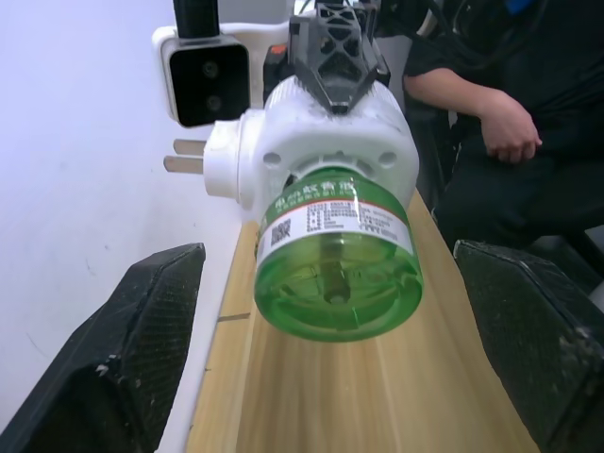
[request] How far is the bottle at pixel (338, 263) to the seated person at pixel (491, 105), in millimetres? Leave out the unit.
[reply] 890
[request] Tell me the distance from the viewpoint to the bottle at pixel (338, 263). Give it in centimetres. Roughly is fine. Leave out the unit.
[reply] 9
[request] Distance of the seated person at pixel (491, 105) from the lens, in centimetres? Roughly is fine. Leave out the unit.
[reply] 83
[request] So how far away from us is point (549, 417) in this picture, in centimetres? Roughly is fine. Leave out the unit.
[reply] 7
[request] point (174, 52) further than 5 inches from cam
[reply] yes
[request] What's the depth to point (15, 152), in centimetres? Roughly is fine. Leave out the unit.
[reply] 27
